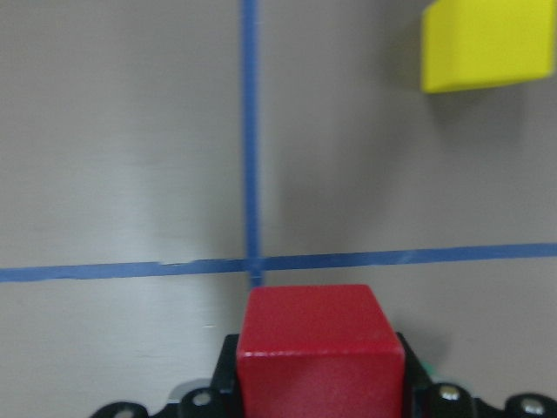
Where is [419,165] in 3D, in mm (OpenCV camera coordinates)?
(90, -29, 263)

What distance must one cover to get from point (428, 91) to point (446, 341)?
0.174 meters

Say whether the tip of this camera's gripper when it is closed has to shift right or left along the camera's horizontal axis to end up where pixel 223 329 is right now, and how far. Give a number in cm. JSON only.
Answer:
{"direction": "left", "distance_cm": 5.3}

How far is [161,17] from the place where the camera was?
0.793 ft

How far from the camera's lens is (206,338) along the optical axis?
28.4 centimetres

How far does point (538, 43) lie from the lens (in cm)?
20.3

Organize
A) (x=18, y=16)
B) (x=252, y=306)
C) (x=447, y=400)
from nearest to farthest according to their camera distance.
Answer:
(x=447, y=400)
(x=252, y=306)
(x=18, y=16)

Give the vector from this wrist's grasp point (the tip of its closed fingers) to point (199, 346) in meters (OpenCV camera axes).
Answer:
(-0.070, 0.038, 0.124)

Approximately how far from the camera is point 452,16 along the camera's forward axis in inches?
8.18

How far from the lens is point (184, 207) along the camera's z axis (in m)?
0.265

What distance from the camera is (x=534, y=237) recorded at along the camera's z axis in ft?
0.901

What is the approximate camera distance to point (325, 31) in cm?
24.6

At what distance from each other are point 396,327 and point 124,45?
25.7 cm

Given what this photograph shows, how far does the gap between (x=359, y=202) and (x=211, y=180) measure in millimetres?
98

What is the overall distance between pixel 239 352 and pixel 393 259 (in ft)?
0.578

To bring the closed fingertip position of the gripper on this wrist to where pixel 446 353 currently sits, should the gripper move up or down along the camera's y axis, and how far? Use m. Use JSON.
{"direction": "down", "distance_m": 0.045}

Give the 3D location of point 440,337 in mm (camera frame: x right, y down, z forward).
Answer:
(114, 90, 288)

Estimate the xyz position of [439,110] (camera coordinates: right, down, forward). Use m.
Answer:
(0.101, -0.064, 0.256)

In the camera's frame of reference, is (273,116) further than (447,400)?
Yes

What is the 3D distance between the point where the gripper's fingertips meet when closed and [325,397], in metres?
0.035

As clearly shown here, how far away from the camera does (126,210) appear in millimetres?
264

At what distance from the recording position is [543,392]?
0.980 ft

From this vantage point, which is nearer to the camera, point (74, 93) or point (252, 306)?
point (252, 306)

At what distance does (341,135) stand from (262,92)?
0.057 metres

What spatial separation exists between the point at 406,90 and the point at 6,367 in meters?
0.333

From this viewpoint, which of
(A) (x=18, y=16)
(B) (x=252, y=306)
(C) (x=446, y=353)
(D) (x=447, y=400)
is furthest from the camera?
(C) (x=446, y=353)

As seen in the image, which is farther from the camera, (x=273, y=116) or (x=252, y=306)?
(x=273, y=116)
